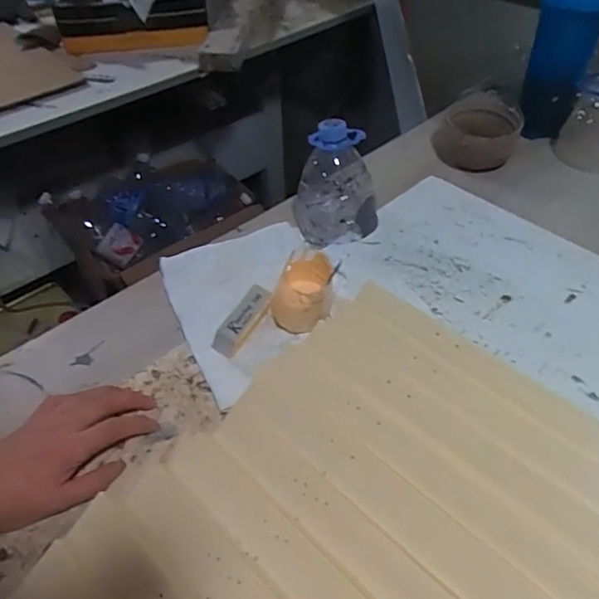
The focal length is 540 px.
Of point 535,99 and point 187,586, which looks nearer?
point 187,586

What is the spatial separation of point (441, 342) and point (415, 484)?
0.367 feet

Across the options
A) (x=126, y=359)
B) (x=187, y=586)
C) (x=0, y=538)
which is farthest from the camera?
(x=126, y=359)

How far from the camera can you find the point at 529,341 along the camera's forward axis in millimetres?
536

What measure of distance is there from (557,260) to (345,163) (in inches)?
10.53

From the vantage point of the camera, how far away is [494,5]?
1.180 meters

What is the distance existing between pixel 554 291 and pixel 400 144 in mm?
356

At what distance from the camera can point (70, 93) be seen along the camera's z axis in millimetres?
1037

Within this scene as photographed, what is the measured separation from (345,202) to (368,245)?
2.29 inches

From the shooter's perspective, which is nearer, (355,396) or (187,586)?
(187,586)

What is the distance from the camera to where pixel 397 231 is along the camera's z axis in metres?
0.654

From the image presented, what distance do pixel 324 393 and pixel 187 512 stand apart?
113mm

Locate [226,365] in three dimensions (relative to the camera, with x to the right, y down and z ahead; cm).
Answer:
(-7.1, 6.4, 52.5)

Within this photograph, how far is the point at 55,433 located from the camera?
43.3cm

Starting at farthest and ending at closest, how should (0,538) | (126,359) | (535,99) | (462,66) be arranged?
(462,66)
(535,99)
(126,359)
(0,538)

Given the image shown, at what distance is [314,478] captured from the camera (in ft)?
1.072

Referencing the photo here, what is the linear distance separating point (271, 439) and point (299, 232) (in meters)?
0.371

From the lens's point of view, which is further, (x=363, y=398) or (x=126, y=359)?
(x=126, y=359)

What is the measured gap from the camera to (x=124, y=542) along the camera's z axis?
301mm

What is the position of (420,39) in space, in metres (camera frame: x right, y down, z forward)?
(0.274, -0.591, 1.227)

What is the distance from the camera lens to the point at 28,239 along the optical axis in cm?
144.0

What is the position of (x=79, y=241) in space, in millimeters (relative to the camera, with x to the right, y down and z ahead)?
(-608, -161, 1491)

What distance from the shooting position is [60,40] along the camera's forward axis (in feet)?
3.865
